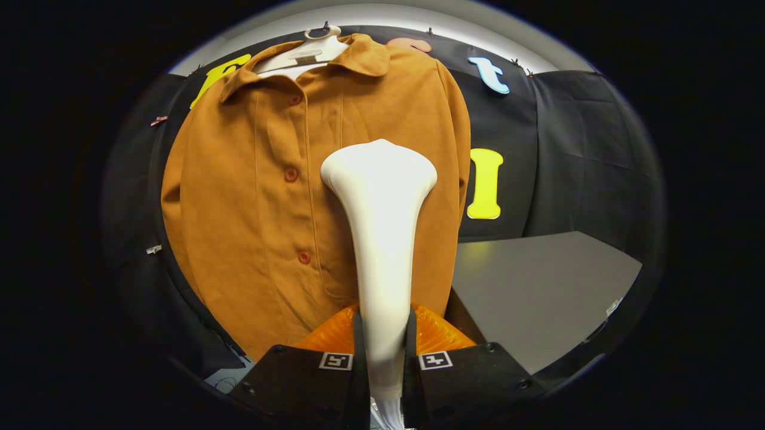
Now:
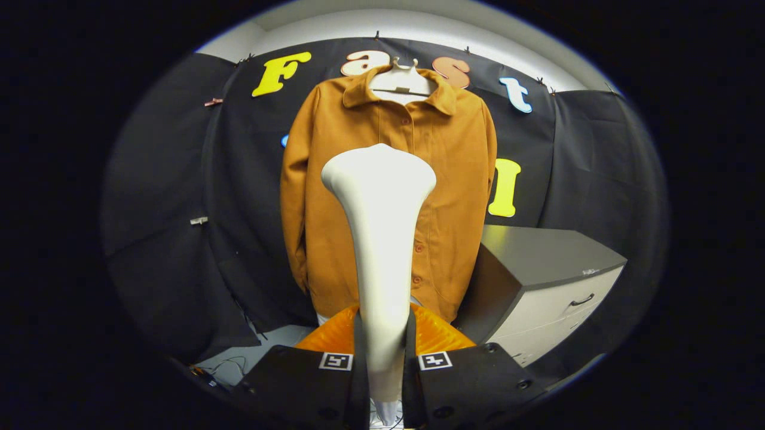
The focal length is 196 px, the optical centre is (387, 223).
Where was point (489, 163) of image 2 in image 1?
[458, 149]
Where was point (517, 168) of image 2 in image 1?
[499, 158]
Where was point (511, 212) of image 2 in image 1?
[496, 213]
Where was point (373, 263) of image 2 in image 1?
moved
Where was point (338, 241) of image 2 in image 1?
[235, 298]
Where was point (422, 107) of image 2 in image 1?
[326, 73]
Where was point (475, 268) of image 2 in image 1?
hidden
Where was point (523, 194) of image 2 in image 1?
[508, 189]
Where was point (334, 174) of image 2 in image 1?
moved
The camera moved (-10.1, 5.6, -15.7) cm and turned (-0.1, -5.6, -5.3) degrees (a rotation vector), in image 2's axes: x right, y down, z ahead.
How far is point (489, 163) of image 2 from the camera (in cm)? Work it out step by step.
Same point in image 1: (458, 149)
Lens distortion: too large to triangulate
Depth by eye ≈ 34.2 cm
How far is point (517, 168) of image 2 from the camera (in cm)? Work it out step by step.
Same point in image 1: (499, 158)
Lens distortion: too large to triangulate
Depth by eye ≈ 74.6 cm
